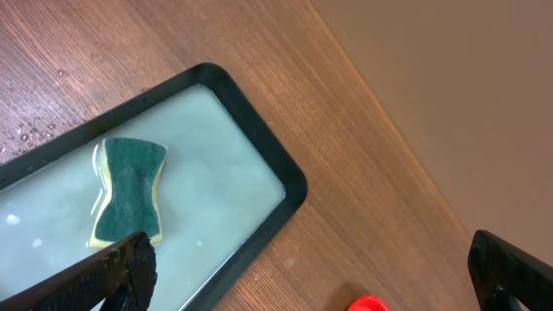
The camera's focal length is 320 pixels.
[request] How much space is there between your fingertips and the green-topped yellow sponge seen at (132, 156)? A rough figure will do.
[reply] 24 cm
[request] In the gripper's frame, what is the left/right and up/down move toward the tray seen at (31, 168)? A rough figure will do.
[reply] left by 22 cm and down by 6 cm
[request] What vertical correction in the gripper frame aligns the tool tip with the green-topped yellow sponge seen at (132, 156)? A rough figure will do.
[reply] down by 6 cm
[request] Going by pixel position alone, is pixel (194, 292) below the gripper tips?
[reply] yes
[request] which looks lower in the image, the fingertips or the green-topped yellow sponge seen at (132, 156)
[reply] the fingertips
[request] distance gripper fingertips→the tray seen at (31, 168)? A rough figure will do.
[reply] 27 cm
